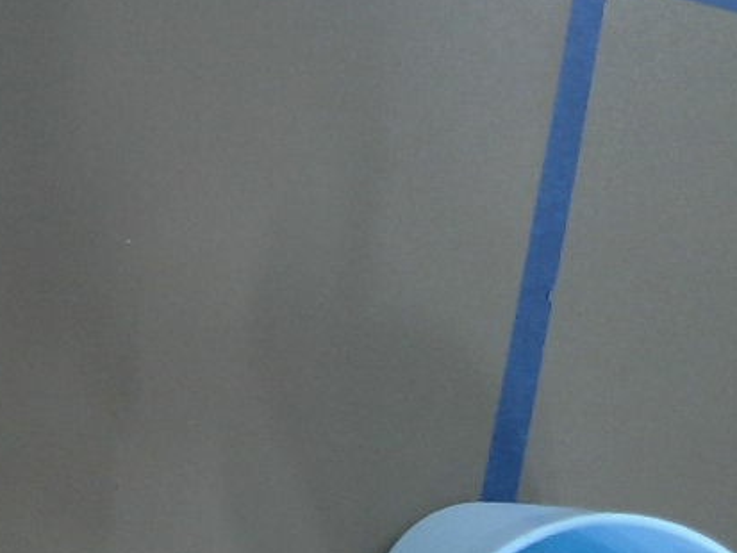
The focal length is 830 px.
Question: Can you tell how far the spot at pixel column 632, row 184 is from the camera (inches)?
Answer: It's roughly 9.6in from the lens.

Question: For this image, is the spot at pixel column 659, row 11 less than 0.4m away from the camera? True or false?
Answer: true

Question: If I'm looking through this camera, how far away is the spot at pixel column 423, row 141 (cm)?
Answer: 23.4cm from the camera.

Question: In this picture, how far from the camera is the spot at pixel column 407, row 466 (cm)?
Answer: 22.4cm or so.

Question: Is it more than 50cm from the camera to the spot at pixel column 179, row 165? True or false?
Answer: false

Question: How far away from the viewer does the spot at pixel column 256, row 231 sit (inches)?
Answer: I'd estimate 8.8in.

